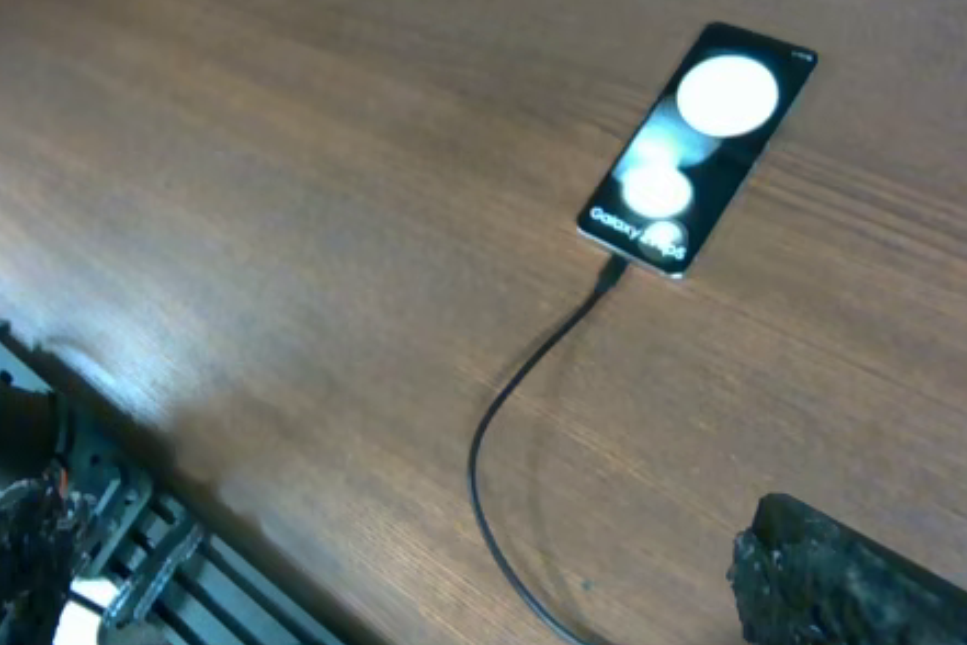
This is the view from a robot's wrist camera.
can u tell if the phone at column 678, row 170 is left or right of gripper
right
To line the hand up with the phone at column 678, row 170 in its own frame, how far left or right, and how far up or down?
right: 6.1 in, then down: 2.1 in
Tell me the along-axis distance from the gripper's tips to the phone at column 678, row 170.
13.2 in
